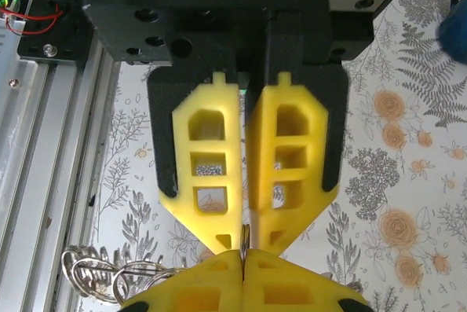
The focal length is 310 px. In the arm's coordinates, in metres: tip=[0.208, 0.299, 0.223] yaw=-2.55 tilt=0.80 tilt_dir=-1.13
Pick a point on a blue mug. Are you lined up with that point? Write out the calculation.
Blue mug: pixel (461, 34)
Spot straight below the gripper: (207, 261)
Offset right in the picture ≈ 0.311 m
Offset up in the picture ≈ 0.260 m
Picture right, in the arm's axes = (cos(yaw), sin(yaw)) = (cos(-2.55), sin(-2.55)) = (-0.830, -0.558)
Picture up, in the arm's axes = (-sin(yaw), cos(yaw)) = (0.558, -0.830)
Move = offset right × picture right + offset up × picture up = 0.311 × (-0.830, -0.558) + 0.260 × (0.558, -0.830) = (-0.113, -0.389) m
New position = tip + move = (0.208, 0.299) + (-0.113, -0.389) = (0.095, -0.090) m
Length of the move = √((-0.113)² + (-0.389)²) = 0.405 m
Lined up (within 0.02 m)? 0.405 ≥ 0.02, so no
